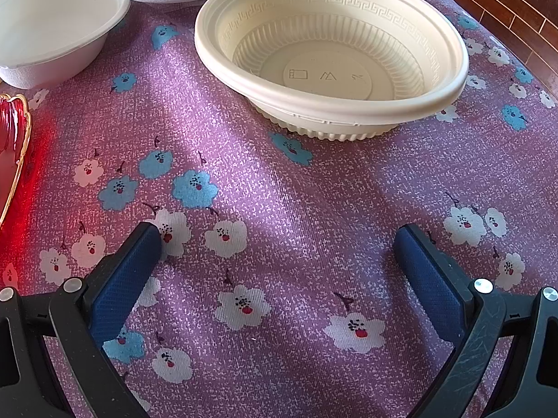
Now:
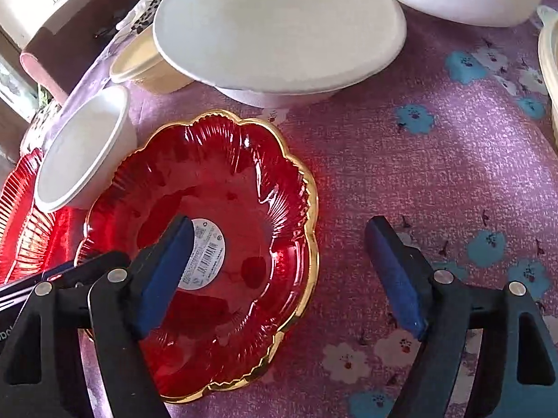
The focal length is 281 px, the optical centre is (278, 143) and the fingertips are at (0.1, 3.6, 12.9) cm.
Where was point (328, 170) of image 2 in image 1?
[56, 126]
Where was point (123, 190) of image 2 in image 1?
out of view
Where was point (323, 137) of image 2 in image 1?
[61, 106]
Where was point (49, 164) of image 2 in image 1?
out of view
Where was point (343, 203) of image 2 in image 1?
[60, 146]
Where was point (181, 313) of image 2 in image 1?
out of view
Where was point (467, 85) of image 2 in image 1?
[160, 49]
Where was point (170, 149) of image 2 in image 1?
out of view
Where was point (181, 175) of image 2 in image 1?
out of view
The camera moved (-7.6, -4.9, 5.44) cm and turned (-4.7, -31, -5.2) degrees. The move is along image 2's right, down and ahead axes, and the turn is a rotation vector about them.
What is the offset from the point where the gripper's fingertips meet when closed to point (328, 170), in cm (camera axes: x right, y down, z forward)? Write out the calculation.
In image 1: (56, 126)
Lens distortion: too large to triangulate
Estimated depth ≈ 14.5 cm
Right of the camera = (x - centre x) × depth / focal length = (328 - 278) × 14.5 / 281 = 2.6 cm
Down from the camera = (y - centre y) × depth / focal length = (170 - 143) × 14.5 / 281 = 1.4 cm
Offset = (right, down, depth) - fingertips = (2.6, 1.4, 14.5) - (0.1, 3.6, 12.9) = (2.5, -2.2, 1.6) cm
Would closing now pinch that exact spot? no
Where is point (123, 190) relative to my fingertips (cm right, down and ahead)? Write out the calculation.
In image 1: out of view, so can't triangulate
Estimated depth ≈ 16.7 cm
Right of the camera ≈ -10.4 cm
Down from the camera ≈ 3.2 cm
Offset = (right, down, depth) - fingertips = (-10.4, 3.2, 16.7) - (0.1, 3.6, 12.9) = (-10.5, -0.4, 3.8) cm
Would closing now pinch that exact spot? no
